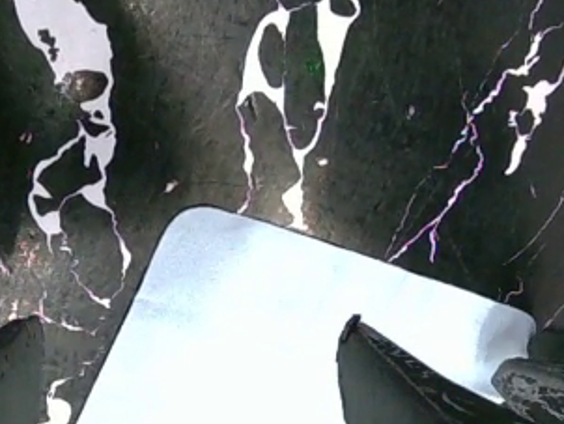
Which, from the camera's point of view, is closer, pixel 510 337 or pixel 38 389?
pixel 38 389

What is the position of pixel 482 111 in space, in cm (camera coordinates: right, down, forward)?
(5.2, -2.6, 19.9)

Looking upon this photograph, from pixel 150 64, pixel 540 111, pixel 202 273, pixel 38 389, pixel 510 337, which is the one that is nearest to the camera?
pixel 38 389

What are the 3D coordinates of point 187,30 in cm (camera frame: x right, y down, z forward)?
(-2.1, -3.9, 15.9)

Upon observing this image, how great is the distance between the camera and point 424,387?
0.107 metres

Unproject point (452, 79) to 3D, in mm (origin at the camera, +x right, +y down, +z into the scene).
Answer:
(43, -33, 192)

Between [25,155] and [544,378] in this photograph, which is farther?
[544,378]

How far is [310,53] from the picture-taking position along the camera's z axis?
0.173 metres

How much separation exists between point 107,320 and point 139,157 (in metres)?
0.043

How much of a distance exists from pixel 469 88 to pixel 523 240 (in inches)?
2.16

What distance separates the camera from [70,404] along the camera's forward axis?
183mm

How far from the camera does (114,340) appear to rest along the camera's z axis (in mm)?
181

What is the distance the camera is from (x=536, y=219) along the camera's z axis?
223mm

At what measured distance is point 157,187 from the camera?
0.170 m

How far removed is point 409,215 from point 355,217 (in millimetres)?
17

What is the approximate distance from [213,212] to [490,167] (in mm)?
80

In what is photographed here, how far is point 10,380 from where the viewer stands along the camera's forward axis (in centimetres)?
11.7

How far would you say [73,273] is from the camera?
0.556 ft

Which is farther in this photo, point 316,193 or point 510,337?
point 510,337

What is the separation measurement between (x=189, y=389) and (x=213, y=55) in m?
0.090

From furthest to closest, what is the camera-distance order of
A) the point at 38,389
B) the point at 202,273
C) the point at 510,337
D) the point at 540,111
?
the point at 510,337 → the point at 540,111 → the point at 202,273 → the point at 38,389

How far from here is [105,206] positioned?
0.166 meters

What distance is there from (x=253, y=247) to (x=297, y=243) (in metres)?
0.013
